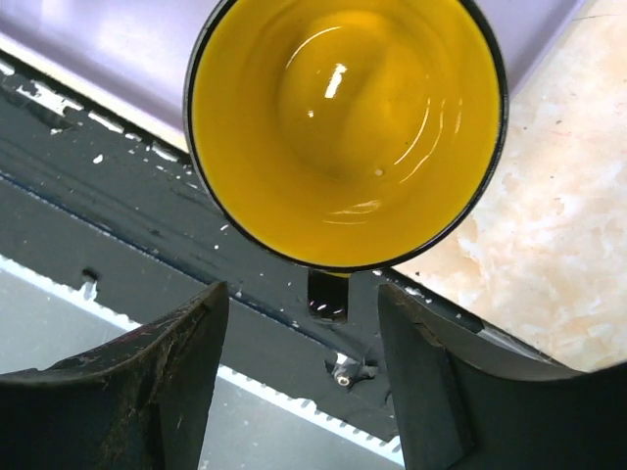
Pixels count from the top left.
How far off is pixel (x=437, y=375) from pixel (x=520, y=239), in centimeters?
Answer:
approx 15.0 centimeters
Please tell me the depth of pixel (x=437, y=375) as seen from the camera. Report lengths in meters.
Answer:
Around 0.081 meters.
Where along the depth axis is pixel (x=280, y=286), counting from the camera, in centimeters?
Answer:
About 22.8 centimeters.
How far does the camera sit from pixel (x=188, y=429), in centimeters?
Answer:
Somewhere near 9.8 centimeters.
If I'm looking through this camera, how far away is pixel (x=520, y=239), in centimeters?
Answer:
20.2 centimeters from the camera.
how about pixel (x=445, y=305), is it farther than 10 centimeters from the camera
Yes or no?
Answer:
Yes
